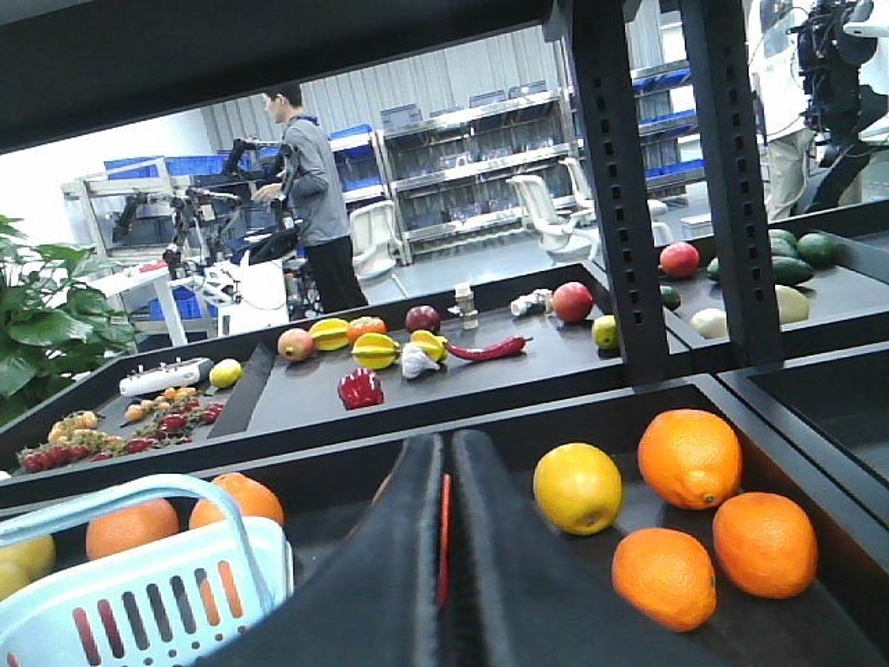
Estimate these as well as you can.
Let me know whether the lemon seen at (578, 489) exceeds 8 in in width.
1) No
2) Yes

1

Let me check the distance from the basket seen at (128, 607) to the pale round fruit seen at (14, 577).
1) 11 in
2) 6 in
3) 19 in

1

What's the range from the camera to the basket seen at (128, 607)?
1) 21 in
2) 54 in
3) 34 in
4) 86 in

1

